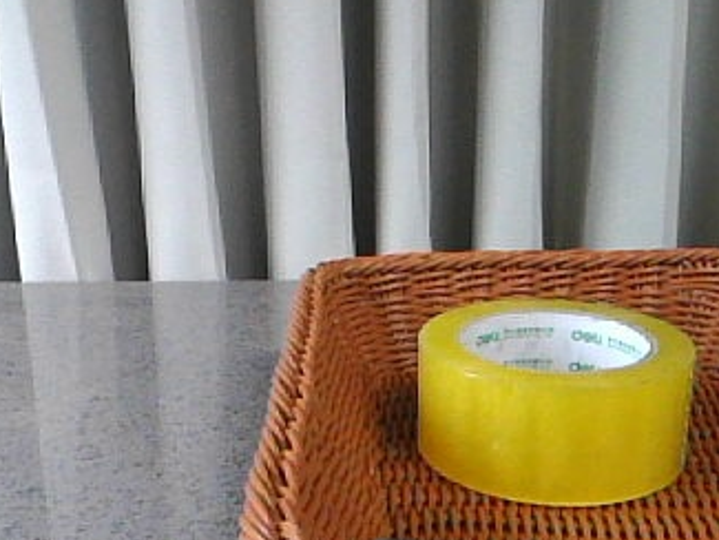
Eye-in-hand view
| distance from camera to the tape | 39.7 cm |
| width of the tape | 10.6 cm |
